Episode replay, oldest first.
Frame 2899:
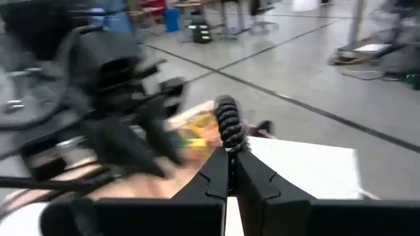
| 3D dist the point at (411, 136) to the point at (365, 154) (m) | 0.5 |
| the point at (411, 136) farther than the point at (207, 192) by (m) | 1.7 |
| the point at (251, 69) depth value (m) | 3.5 |
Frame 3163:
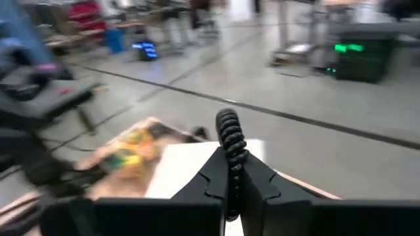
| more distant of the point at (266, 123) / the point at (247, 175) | point at (266, 123) |
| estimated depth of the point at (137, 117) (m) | 2.9 |
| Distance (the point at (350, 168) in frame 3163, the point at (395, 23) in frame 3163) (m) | 1.7 |
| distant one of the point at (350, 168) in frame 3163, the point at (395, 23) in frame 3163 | point at (395, 23) in frame 3163 |
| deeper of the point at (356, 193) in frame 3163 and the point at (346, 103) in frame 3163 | point at (346, 103) in frame 3163 |
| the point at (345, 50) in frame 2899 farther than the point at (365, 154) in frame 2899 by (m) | 1.4 |
